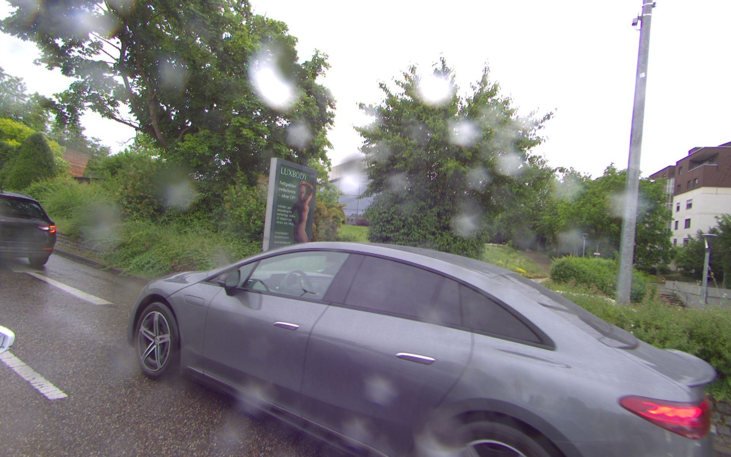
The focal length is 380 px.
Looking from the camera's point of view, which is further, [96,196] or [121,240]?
[96,196]

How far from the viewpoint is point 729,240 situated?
29.6 meters

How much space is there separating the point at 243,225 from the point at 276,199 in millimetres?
1978

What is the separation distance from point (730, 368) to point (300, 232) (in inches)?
295

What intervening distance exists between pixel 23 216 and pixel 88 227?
4106mm

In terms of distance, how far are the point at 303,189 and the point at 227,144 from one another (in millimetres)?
3459

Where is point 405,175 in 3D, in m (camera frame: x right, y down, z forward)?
(0.80, -1.27, 7.81)

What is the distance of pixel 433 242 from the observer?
7.15 m

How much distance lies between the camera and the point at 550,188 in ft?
25.4

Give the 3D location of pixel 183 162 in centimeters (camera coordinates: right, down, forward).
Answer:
(-514, -207, 1053)

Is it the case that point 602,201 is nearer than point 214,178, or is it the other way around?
point 214,178

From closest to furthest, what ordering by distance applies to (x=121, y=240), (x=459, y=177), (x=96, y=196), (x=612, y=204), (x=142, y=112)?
(x=459, y=177)
(x=121, y=240)
(x=142, y=112)
(x=96, y=196)
(x=612, y=204)

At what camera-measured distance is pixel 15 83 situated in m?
42.7

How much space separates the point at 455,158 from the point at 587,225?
40.0 metres

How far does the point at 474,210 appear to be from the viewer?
7869 mm

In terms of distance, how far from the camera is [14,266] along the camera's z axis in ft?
25.7

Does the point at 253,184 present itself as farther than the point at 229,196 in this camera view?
Yes

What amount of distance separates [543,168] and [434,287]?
19.0 ft

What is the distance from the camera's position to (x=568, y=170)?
7111mm

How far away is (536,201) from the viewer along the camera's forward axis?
7426 mm

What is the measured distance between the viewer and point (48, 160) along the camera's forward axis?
21.5 m

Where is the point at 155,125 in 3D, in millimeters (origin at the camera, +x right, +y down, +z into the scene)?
(-6500, -3340, 11568)

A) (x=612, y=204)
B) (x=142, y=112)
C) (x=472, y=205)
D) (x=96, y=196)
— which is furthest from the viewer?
(x=612, y=204)
